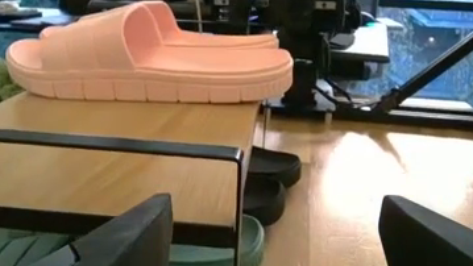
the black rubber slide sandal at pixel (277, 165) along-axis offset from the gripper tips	36.3 cm
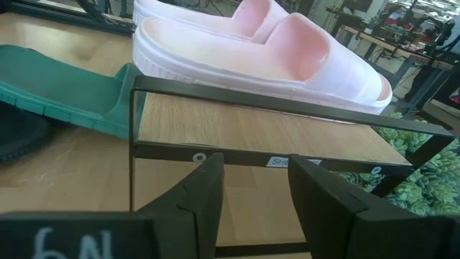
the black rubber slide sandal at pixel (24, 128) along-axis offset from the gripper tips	15.2 cm
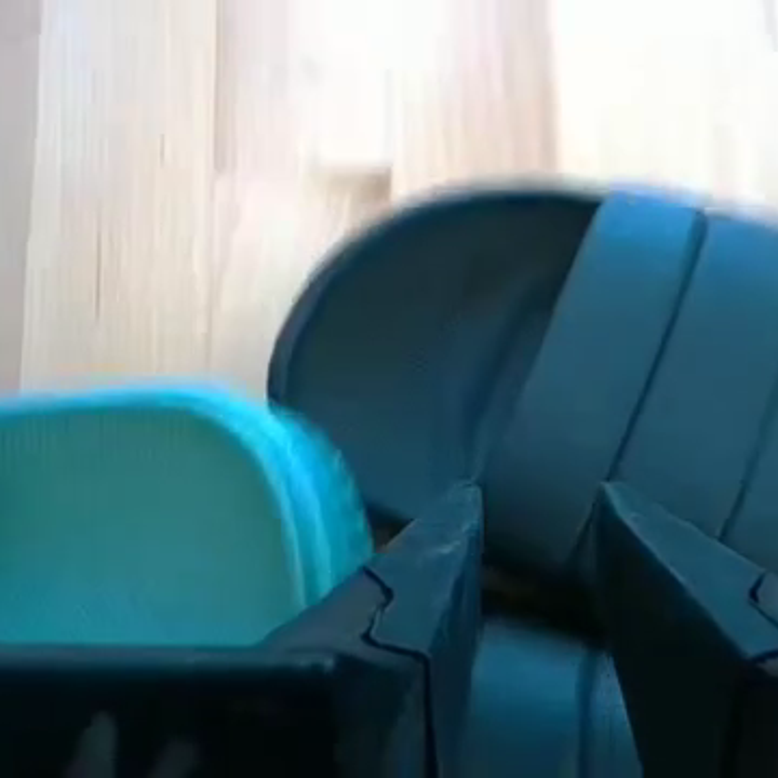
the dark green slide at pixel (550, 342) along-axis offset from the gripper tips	3.2 cm
